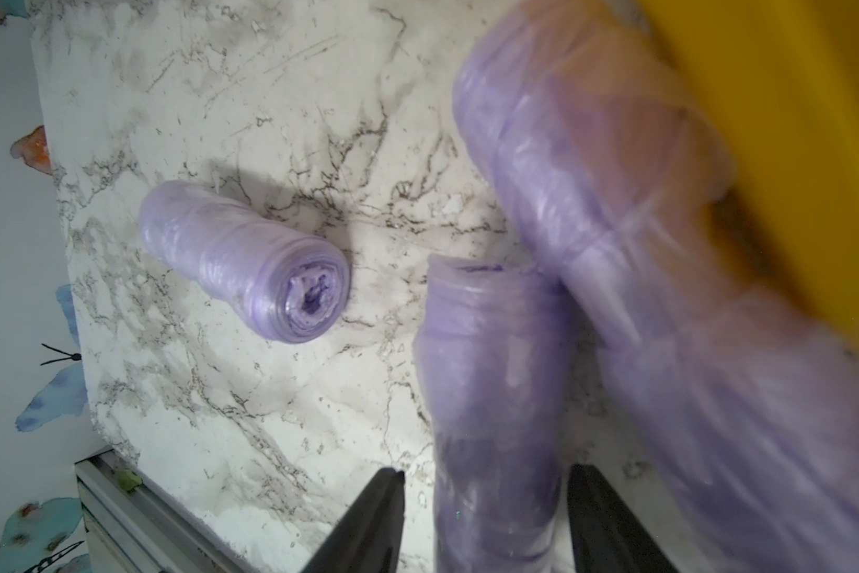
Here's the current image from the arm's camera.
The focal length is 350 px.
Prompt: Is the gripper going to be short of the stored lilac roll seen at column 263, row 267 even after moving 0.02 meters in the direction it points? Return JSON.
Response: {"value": true}

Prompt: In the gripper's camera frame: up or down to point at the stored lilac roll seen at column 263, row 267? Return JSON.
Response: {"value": "up"}

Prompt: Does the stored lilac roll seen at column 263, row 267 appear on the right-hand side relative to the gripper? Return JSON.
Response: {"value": false}

